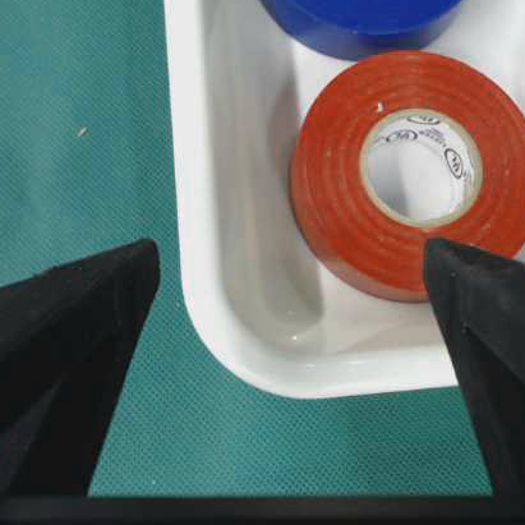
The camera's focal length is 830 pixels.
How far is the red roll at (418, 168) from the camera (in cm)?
25.1
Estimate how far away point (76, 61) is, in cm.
26.0
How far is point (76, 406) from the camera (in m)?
0.126
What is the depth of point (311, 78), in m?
0.266
